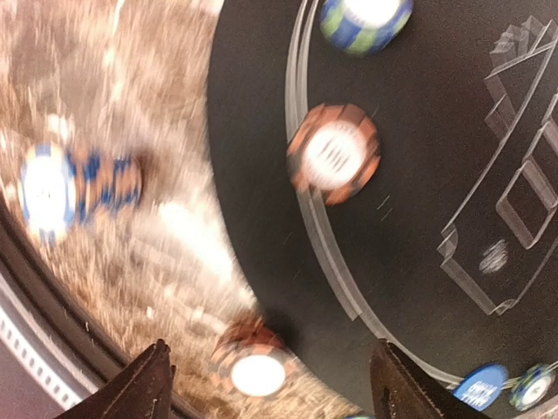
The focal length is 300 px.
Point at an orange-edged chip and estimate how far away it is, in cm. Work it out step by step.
Position in the image: (334, 148)
Endpoints: (296, 133), (374, 172)
Size in pixels = sqrt((374 - 296)**2 + (172 - 133)**2) = 87 px
Physical size ~ 4.0 cm
Depth = focal length * physical size / size in pixels = 300 * 4.0 / 87 = 13.8 cm
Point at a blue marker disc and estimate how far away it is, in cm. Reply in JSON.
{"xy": [481, 386], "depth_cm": 15.2}
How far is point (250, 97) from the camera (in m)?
0.145
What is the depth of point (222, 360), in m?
0.137
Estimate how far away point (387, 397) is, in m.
0.080
